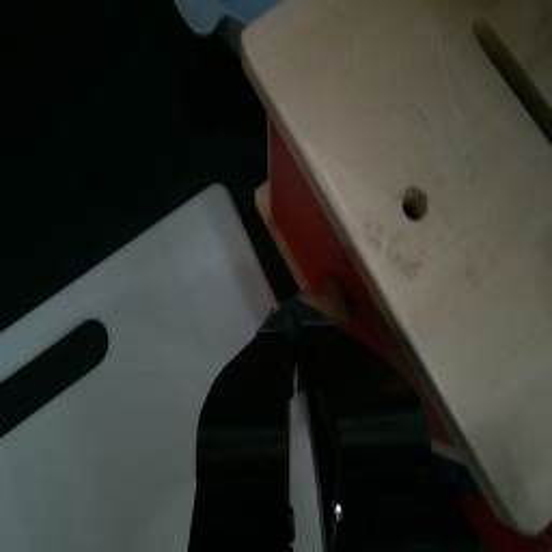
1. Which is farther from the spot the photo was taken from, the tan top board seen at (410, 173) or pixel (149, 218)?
Pixel (149, 218).
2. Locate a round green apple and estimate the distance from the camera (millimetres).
Not visible.
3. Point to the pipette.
Not in view.
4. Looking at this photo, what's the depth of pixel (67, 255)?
217 mm.
